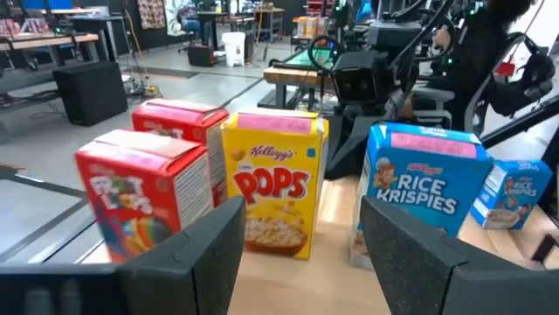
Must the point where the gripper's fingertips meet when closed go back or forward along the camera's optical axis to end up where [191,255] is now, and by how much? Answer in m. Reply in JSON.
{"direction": "back", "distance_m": 0.048}

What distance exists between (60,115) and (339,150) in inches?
161.82

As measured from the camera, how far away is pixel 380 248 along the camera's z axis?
90mm

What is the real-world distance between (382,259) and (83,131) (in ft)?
11.738

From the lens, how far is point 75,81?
110.95 inches

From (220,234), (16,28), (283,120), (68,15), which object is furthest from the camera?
(68,15)

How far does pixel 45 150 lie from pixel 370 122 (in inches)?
127.65

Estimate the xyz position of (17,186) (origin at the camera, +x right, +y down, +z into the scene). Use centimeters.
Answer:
(-198.1, 20.2, 209.9)

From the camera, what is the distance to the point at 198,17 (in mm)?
5282

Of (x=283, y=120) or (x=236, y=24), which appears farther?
(x=236, y=24)

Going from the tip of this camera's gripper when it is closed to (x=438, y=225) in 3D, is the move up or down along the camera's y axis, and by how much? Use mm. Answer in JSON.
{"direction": "down", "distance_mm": 30}

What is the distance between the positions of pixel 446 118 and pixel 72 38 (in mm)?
3811

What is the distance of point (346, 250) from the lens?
0.879ft

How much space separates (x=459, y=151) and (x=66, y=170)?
2844 millimetres

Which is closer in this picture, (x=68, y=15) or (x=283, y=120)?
(x=283, y=120)

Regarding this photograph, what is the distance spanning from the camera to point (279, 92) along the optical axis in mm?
1759

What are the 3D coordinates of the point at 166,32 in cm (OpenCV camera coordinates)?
(-227.1, -250.5, 555.2)

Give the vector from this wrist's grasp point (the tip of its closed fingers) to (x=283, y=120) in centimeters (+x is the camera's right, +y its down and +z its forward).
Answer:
(-0.9, -4.8, 10.0)

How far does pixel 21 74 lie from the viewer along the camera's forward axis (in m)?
3.027

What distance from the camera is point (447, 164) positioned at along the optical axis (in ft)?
0.619

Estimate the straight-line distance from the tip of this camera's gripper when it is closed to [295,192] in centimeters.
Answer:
11.5

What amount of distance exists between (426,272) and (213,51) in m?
5.829

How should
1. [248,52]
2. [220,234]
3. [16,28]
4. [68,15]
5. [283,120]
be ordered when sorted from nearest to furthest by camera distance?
1. [220,234]
2. [283,120]
3. [16,28]
4. [68,15]
5. [248,52]

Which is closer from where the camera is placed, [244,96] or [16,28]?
[16,28]

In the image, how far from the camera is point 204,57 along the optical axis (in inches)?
203.61

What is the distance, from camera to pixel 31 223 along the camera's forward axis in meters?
1.760

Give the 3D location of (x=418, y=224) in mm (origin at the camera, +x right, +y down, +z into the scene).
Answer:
(39, 18, 80)
